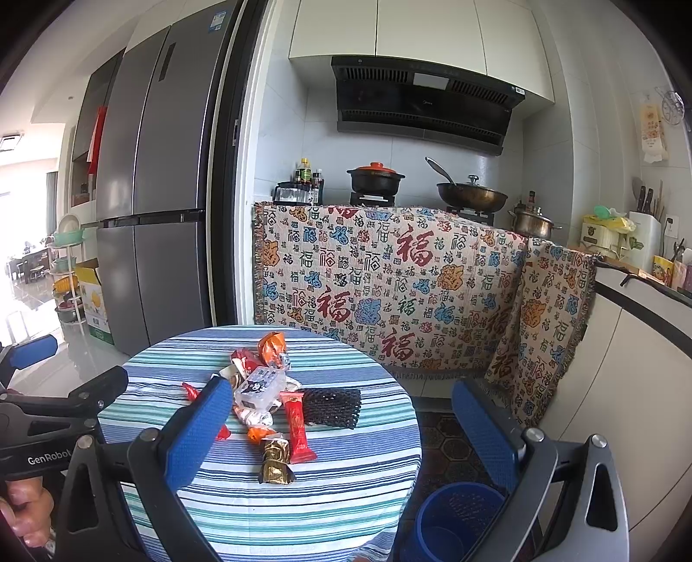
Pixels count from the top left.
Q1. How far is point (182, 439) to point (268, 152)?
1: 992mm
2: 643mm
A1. 1: 992mm

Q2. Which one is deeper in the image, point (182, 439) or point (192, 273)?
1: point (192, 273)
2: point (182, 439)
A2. 1: point (192, 273)

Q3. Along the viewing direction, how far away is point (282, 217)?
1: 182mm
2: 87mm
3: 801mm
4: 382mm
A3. 3: 801mm

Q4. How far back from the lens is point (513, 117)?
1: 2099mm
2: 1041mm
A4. 2: 1041mm

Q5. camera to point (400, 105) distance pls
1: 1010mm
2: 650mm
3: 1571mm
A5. 1: 1010mm

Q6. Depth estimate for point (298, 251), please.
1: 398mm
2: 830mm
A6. 2: 830mm

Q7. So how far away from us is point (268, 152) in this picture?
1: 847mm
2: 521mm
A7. 1: 847mm

